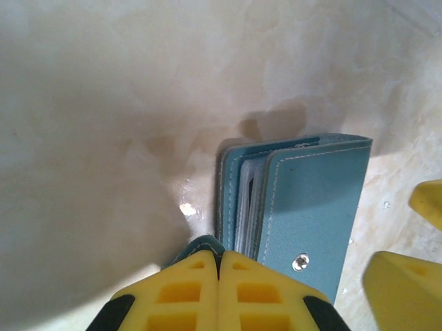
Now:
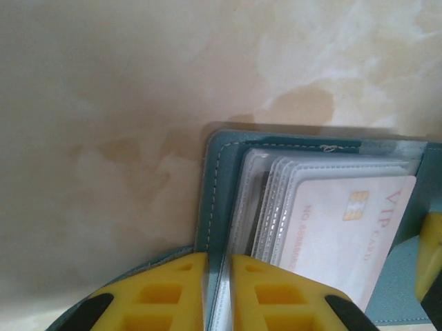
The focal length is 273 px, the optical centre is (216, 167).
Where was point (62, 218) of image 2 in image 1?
[106, 208]
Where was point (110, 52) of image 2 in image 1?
[165, 61]
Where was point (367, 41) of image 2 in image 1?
[327, 70]
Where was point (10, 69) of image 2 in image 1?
[87, 68]
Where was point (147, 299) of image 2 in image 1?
on the gripper
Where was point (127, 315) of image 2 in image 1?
on the gripper
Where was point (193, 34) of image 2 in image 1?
[223, 54]
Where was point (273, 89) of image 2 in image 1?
[270, 100]
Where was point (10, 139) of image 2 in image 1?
[75, 131]
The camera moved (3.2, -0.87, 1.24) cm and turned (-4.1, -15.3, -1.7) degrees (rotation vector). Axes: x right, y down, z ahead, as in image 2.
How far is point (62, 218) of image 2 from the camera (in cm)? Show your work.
Match in image 1: (106, 208)
Lens distortion: small
Corrected for the turn = (106, 208) rotated by (4.1, 15.3, 1.7) degrees = (184, 184)
Parallax in x = 184 - 62 = 122 px
Pixels from centre = 184 - 216 = -32 px
Depth = (focal length * move right - pixels from centre * move ahead) / parallax = (273 * 3.2 - (-32) * 1.24) / 122 = (873.6 - (-39.68)) / 122 = 913.28 / 122 = 7.5 cm
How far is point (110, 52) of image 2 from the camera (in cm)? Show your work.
Match in image 1: (165, 61)
Lens distortion: small
Corrected for the turn = (165, 61) rotated by (4.1, 15.3, 1.7) degrees = (242, 39)
Parallax in x = 242 - 110 = 132 px
Pixels from centre = 242 - 216 = 26 px
Depth = (focal length * move right - pixels from centre * move ahead) / parallax = (273 * 3.2 - 26 * 1.24) / 132 = (873.6 - 32.24) / 132 = 841.36 / 132 = 6.4 cm
